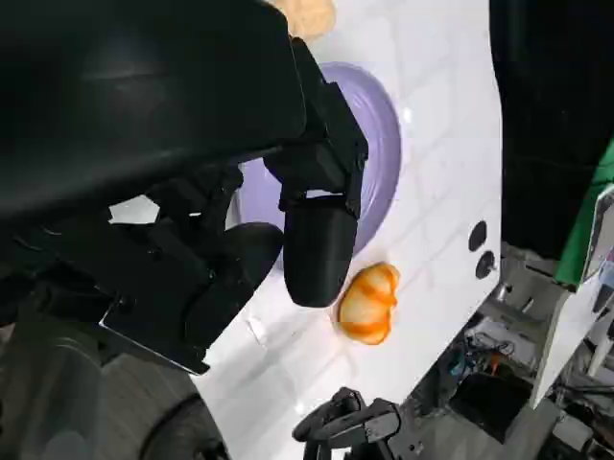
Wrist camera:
**Which is at less depth: the point at column 381, row 264 or the plate at pixel column 379, row 144?**
the plate at pixel column 379, row 144

**Depth comparison between the point at column 247, row 444 and the point at column 488, row 423: which is farther?**
the point at column 488, row 423

